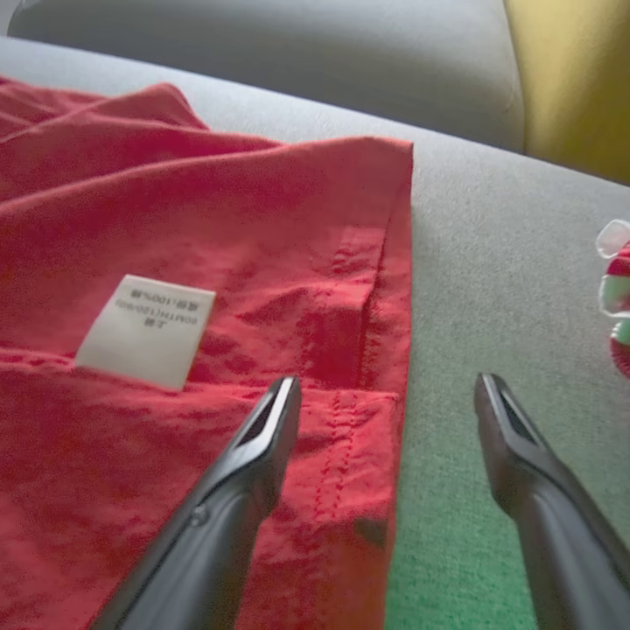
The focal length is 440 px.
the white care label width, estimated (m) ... 0.03
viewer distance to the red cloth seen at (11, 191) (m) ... 0.16
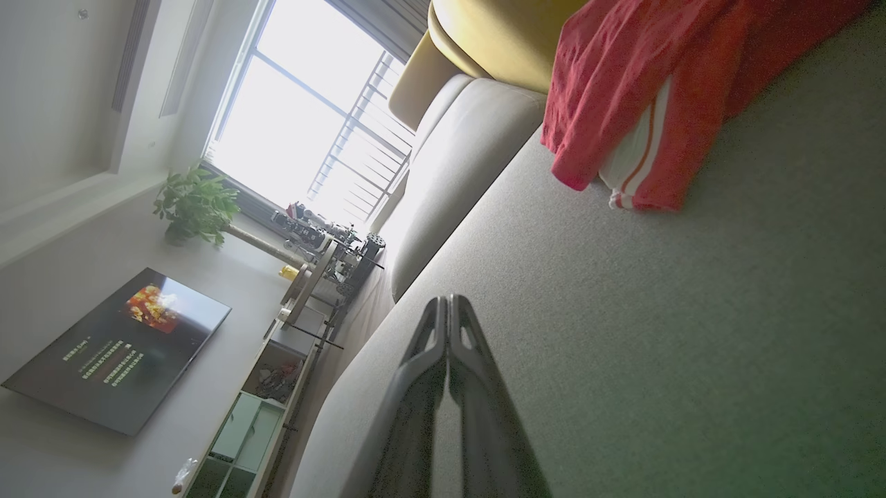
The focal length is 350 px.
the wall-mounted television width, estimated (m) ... 0.75
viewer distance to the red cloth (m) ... 0.18
